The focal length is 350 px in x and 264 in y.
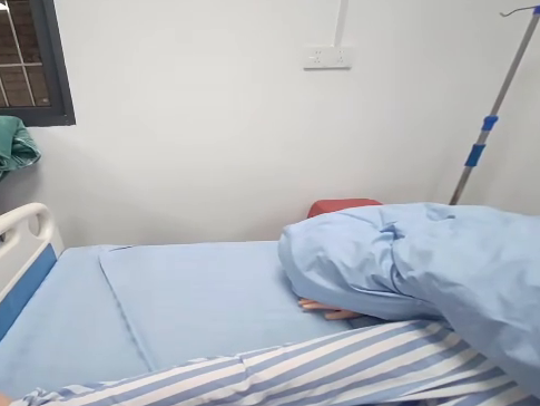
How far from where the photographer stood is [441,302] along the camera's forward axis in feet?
1.937

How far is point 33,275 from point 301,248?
2.211ft

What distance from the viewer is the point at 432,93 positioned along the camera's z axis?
4.936 feet

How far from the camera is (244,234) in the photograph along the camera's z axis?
63.77 inches

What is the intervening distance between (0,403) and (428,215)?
83.2cm

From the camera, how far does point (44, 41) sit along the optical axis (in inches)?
42.77

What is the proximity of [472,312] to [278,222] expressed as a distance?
112.9cm

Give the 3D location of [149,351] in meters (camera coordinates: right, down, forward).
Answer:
(-0.236, 0.390, 0.630)

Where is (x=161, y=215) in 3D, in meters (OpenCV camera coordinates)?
(-0.484, 0.076, 1.477)

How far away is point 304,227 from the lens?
0.861 m

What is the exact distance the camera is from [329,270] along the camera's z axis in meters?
0.752

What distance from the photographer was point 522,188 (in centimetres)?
157.4

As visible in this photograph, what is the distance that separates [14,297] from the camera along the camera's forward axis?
0.646 m

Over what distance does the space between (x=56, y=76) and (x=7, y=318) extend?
1098mm

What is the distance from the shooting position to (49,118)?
1.192 metres

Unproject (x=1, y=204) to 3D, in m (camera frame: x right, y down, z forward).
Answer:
(-1.134, 0.006, 1.237)
